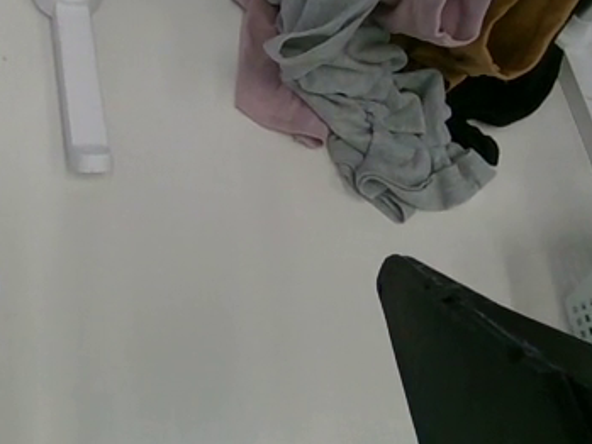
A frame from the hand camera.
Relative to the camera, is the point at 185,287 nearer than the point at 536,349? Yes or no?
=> No.
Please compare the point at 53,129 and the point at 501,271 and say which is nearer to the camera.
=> The point at 53,129.
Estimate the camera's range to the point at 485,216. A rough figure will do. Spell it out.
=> Sixty-three centimetres.
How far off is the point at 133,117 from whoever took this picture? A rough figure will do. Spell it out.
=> Fifty-four centimetres.
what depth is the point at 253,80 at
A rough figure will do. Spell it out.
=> Fifty-nine centimetres.
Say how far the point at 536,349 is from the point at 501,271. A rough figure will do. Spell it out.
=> Fifty-four centimetres.
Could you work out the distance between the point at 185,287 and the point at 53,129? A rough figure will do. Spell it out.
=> Seventeen centimetres.
